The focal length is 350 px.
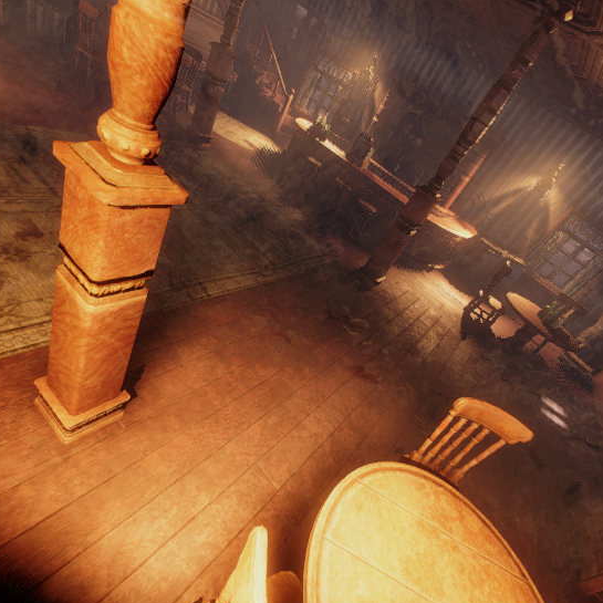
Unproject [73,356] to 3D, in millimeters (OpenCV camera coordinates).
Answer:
(-1148, 283, 1798)

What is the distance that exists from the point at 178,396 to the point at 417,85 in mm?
9479

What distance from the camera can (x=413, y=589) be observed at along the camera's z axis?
1524 mm

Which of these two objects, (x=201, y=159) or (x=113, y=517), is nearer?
(x=113, y=517)

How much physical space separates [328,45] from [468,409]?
1133 centimetres

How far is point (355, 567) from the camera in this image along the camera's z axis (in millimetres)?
1489

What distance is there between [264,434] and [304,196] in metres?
6.09

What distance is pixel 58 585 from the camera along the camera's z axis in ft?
5.32

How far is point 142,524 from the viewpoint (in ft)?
6.39

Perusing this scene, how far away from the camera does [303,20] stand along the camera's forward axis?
10557mm

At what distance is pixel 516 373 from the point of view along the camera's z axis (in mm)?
5877

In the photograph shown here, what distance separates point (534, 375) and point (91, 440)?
680cm

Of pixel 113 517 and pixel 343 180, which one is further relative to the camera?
pixel 343 180

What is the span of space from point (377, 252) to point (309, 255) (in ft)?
3.49

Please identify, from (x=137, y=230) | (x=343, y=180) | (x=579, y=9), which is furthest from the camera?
(x=343, y=180)

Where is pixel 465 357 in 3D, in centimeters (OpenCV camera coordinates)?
(256, 89, 543)

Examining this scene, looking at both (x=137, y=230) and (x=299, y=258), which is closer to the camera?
(x=137, y=230)

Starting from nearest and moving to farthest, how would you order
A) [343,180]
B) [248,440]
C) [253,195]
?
[248,440] < [253,195] < [343,180]

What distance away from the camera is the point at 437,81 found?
9003 millimetres

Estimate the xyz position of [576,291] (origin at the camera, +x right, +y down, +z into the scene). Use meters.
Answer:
(6.53, -0.22, 8.27)

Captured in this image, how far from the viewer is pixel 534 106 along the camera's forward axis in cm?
803

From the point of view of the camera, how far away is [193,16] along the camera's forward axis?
8.76m

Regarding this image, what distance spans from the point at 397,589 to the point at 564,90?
869 centimetres
